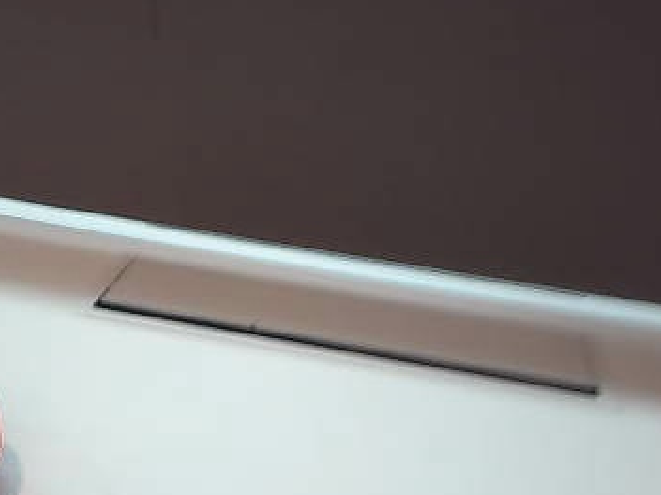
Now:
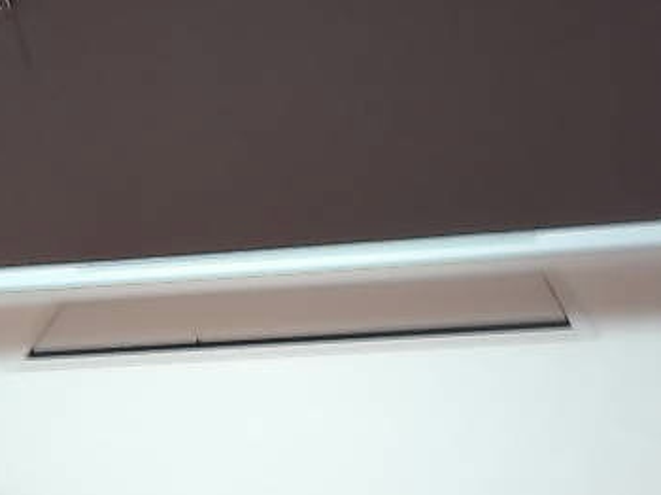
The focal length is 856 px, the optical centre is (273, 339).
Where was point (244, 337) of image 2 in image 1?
[296, 334]
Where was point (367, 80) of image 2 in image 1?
[464, 121]
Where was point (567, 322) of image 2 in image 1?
[593, 391]
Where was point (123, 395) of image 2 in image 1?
[179, 367]
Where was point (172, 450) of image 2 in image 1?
[217, 432]
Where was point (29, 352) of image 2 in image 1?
[97, 301]
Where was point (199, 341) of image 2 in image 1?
[253, 328]
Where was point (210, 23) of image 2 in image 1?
[332, 36]
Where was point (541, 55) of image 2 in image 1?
[632, 137]
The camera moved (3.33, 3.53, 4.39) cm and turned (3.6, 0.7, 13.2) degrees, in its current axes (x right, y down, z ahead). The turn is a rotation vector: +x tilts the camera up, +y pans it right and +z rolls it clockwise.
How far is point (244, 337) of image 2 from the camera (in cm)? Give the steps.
In image 1: (296, 334)
Lens distortion: small
Corrected for the turn = (296, 334) rotated by (-3.6, -0.7, -13.2) degrees = (290, 383)
Disparity in x = 290 − 244 = 46 px
Pixels from centre = 290 − 273 = 17 px
Depth = (focal length × move right − pixels from centre × move ahead) ÷ disparity = (856 × 3.33 − 17 × 4.39) ÷ 46 = (2850.48 − 74.63) ÷ 46 = 2775.85 ÷ 46 = 60.3 cm
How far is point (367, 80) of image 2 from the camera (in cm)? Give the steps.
In image 1: (464, 121)
Lens distortion: small
Corrected for the turn = (464, 121) rotated by (-3.6, -0.7, -13.2) degrees = (403, 142)
Disparity in y = 142 − 80 = 62 px
Pixels from centre = 142 − 339 = -197 px
Depth = (focal length × move down − pixels from centre × move ahead) ÷ disparity = (856 × 3.53 − (-197) × 4.39) ÷ 62 = (3021.68 − (-864.83)) ÷ 62 = 3886.51 ÷ 62 = 62.7 cm
